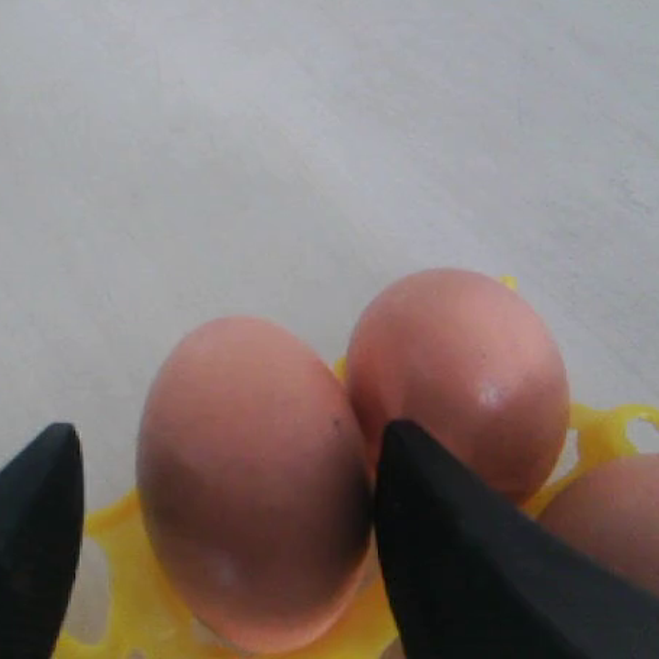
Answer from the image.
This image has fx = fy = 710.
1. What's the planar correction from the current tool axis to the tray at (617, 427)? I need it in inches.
4.0 inches right, 1.1 inches down
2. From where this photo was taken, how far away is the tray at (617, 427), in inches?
7.3 inches
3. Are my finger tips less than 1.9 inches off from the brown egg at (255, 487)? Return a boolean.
true
